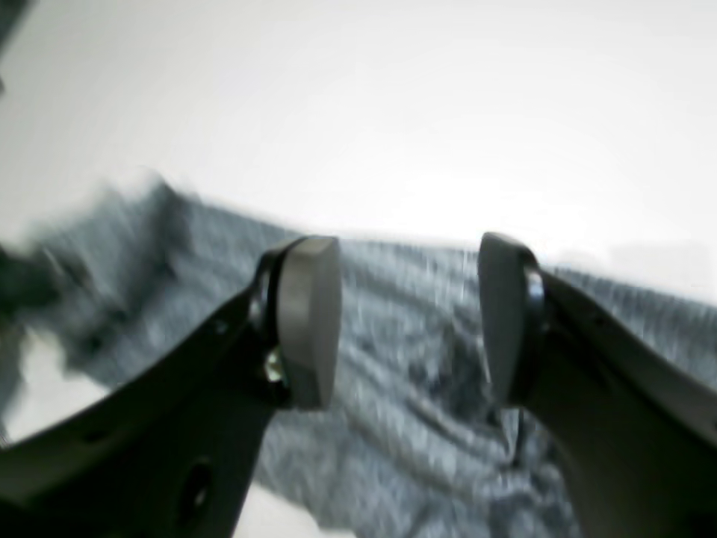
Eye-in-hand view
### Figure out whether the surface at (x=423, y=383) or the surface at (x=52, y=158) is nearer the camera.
The surface at (x=423, y=383).

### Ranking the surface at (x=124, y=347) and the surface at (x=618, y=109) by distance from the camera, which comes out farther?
The surface at (x=124, y=347).

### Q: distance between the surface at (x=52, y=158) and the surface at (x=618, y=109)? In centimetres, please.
48.5 centimetres.

